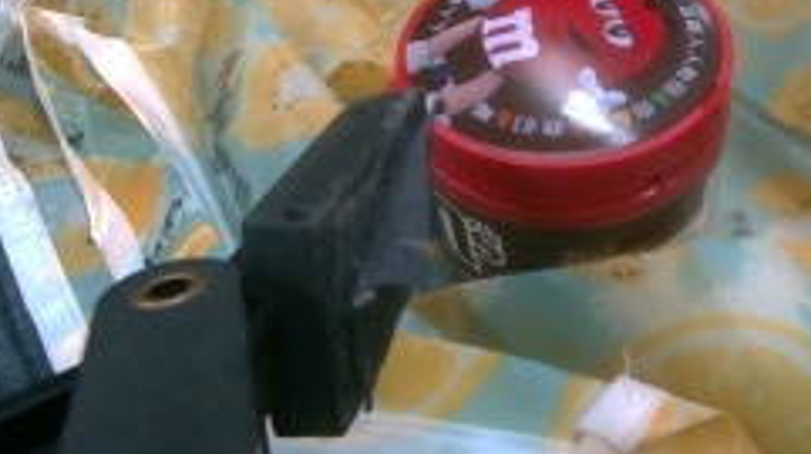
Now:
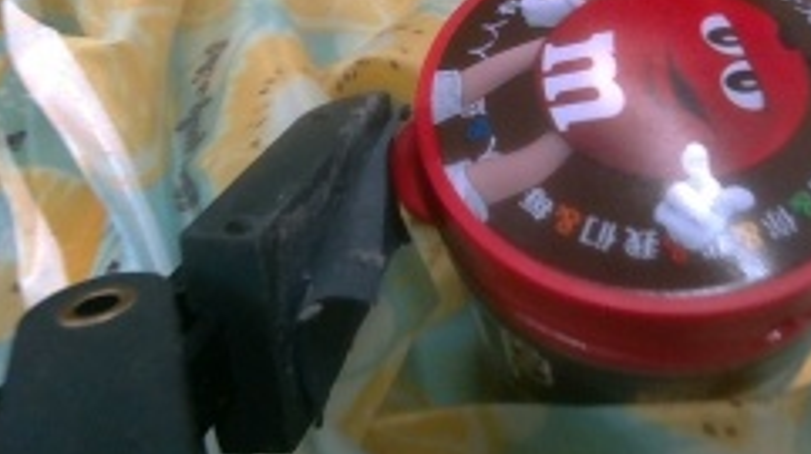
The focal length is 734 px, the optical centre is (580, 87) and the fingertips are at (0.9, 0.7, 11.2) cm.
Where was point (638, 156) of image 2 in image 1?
[549, 78]
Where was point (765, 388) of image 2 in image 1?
[654, 243]
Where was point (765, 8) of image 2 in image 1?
out of view
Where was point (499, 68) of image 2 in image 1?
[452, 36]
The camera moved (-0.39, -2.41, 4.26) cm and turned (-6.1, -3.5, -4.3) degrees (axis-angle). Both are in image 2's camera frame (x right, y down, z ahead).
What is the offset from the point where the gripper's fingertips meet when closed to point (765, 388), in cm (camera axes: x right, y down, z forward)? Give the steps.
Match in image 1: (654, 243)
Lens distortion: small
Without the rotation = (654, 243) rotated by (6.1, 3.5, 4.3) degrees = (689, 170)
Parallax in y = 170 - 388 = -218 px
Pixels from centre = 170 - 87 = 83 px
Depth = (focal length × move down - pixels from centre × move ahead) / parallax = (734 × (-2.41) - 83 × 4.26) / (-218) = (-1768.94 - 353.58) / (-218) = -2122.52 / (-218) = 9.7 cm
Right of the camera = (x - centre x) × depth / focal length = (765 - 580) × 9.7 / 734 = 2.4 cm
Down from the camera = (y - centre y) × depth / focal length = (388 - 87) × 9.7 / 734 = 4.0 cm
Offset = (right, down, depth) - fingertips = (2.4, 4.0, 9.7) - (0.9, 0.7, 11.2) = (1.5, 3.3, -1.5) cm
Between the fingers? no
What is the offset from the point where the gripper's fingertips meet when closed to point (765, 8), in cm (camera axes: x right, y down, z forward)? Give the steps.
Match in image 1: out of view, so can't triangulate
Depth ≈ 8.9 cm
Right of the camera = (x - centre x) × depth / focal length = (765 - 580) × 8.9 / 734 = 2.2 cm
Down from the camera = (y - centre y) × depth / focal length = (8 - 87) × 8.9 / 734 = -1.0 cm
Offset = (right, down, depth) - fingertips = (2.2, -1.0, 8.9) - (0.9, 0.7, 11.2) = (1.3, -1.7, -2.3) cm
Between the fingers? no
